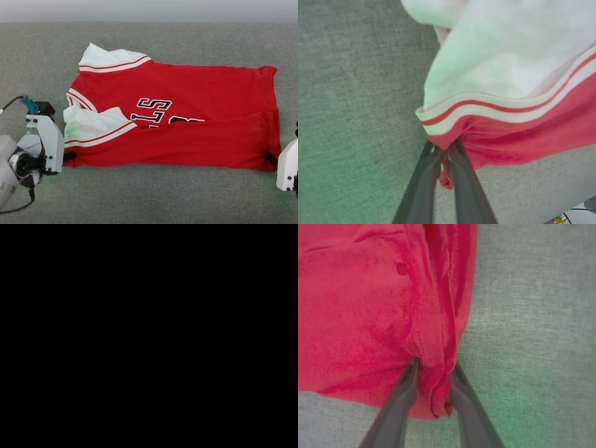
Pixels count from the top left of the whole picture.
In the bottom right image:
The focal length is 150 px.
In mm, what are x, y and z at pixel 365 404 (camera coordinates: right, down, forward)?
(-52, 43, 92)

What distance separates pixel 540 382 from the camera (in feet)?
0.302

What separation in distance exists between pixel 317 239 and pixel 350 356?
0.256 feet

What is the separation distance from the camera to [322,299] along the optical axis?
0.290 ft

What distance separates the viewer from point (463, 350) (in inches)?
3.66

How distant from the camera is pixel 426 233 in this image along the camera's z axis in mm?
83

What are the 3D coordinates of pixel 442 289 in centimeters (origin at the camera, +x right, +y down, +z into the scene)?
(-0.2, -2.6, 8.5)

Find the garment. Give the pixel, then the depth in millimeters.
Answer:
(326,317), 90 millimeters

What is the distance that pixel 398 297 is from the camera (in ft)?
0.284

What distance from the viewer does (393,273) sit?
0.085m

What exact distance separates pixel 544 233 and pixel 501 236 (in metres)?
0.025

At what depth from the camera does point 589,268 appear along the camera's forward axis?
0.092 metres

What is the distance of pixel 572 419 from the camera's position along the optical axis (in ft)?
0.303

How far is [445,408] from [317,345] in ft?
0.301

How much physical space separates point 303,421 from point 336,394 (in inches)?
1.74
